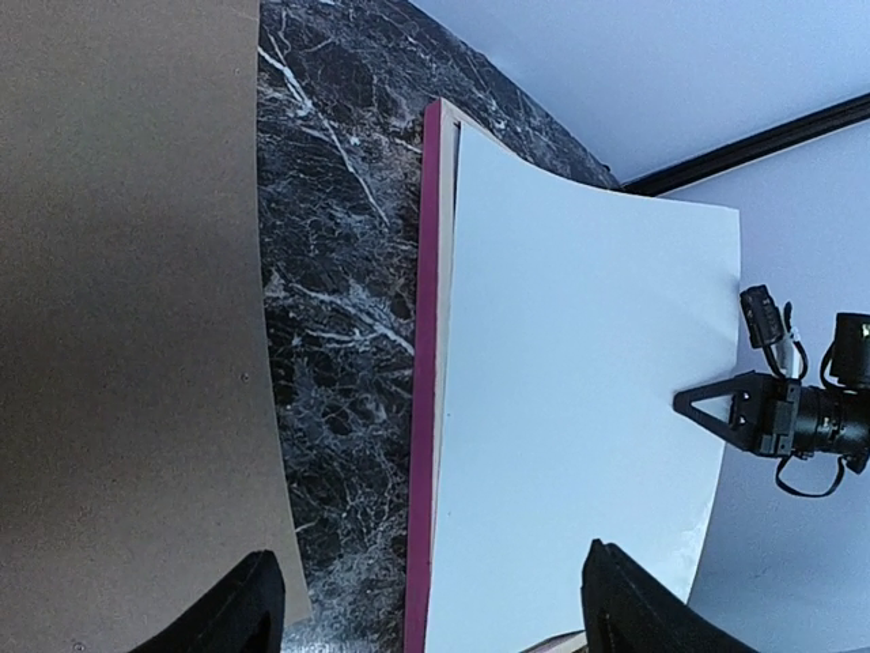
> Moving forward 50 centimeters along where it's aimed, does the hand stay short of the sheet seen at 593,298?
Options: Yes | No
No
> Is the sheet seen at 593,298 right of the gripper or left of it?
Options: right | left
right
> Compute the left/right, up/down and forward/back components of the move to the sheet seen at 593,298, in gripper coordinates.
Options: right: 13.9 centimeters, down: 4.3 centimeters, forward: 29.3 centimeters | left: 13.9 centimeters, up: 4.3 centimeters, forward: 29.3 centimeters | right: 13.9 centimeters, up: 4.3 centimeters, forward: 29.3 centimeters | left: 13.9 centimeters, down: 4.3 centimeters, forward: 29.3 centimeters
right: 13.9 centimeters, down: 4.3 centimeters, forward: 29.3 centimeters
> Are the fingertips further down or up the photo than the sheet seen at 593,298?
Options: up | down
down
